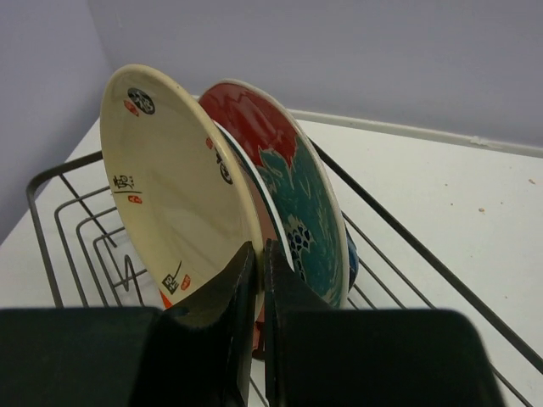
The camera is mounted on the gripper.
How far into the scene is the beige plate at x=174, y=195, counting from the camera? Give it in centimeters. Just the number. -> 21.0
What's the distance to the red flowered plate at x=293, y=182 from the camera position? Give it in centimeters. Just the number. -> 22.4
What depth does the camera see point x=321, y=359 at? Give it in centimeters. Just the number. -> 3.1
